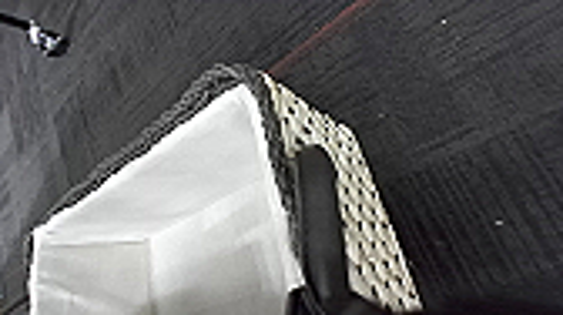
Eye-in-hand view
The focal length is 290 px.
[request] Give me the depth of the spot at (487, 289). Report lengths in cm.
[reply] The depth is 33 cm.
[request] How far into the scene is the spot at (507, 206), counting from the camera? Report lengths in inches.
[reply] Depth: 13 in.
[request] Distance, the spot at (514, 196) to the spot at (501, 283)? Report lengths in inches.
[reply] approx 4 in
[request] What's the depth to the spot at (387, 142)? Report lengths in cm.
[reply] Maybe 39 cm.
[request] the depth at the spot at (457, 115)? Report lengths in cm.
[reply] Its depth is about 35 cm.
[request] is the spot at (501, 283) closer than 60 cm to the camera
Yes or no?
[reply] yes
